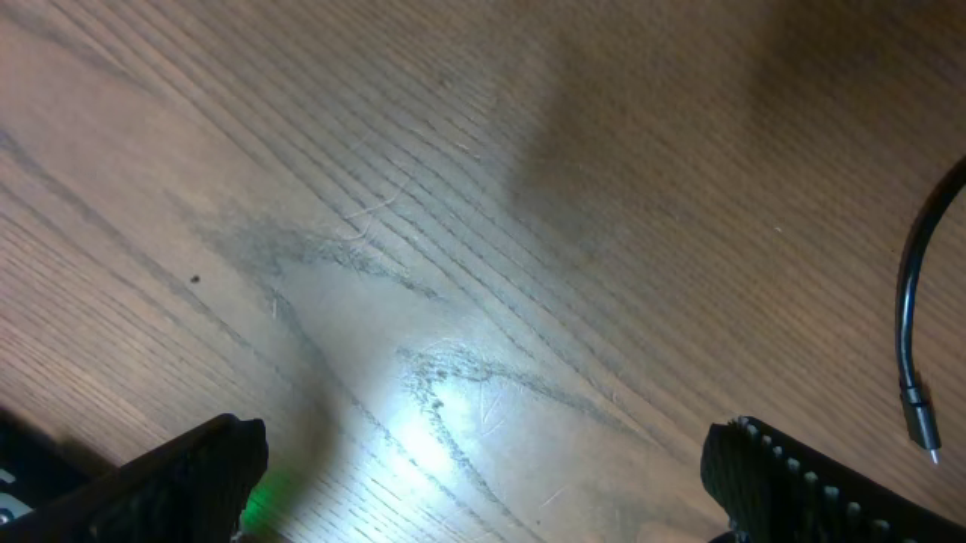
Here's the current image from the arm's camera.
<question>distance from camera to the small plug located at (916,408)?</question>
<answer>187mm</answer>
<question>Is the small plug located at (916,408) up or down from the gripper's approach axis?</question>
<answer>Down</answer>
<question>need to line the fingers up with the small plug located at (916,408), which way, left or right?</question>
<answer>Right</answer>
